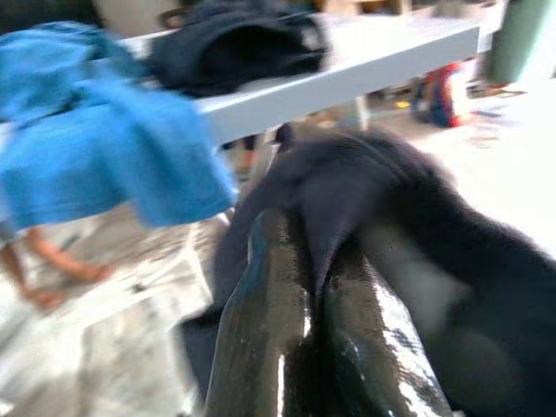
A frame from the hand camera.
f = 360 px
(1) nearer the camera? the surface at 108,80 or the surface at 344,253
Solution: surface at 344,253
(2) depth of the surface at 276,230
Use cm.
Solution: 7.0
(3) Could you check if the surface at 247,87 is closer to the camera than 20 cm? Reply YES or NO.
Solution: NO.
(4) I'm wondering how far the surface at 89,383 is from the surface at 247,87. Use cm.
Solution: 90.1
